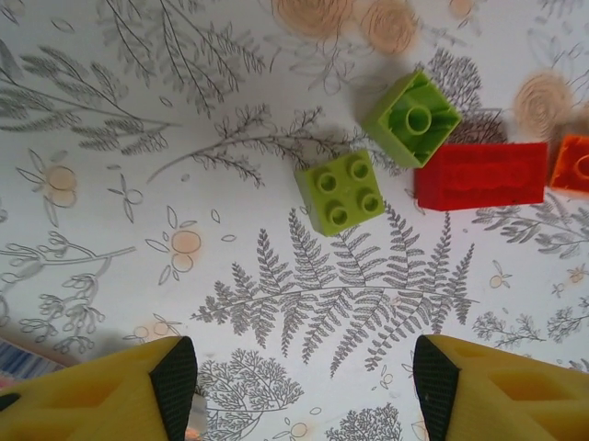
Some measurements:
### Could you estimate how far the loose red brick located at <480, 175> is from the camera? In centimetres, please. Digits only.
17.6

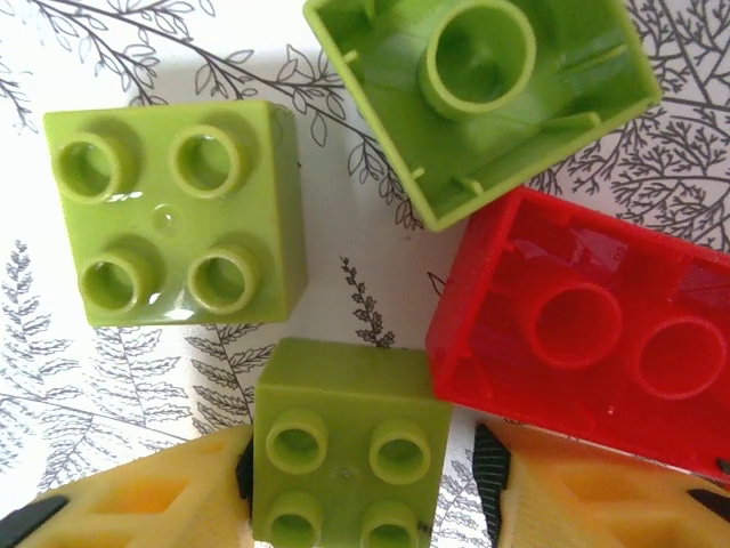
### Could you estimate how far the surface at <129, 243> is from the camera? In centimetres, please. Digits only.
6.4

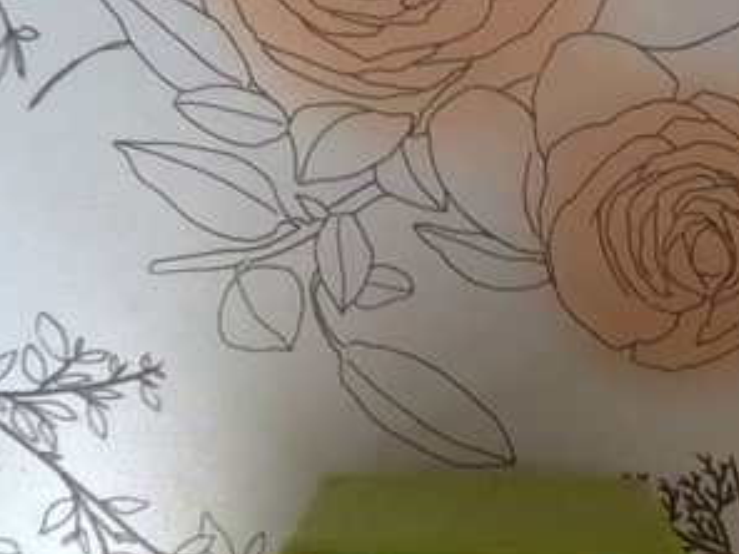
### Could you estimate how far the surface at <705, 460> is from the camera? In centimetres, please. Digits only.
9.5

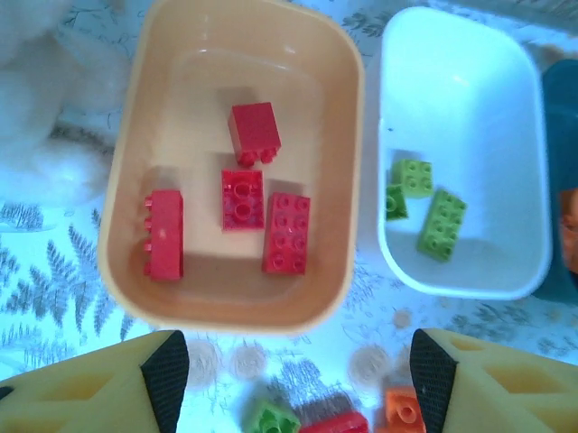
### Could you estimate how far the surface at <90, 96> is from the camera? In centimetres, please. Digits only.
24.2

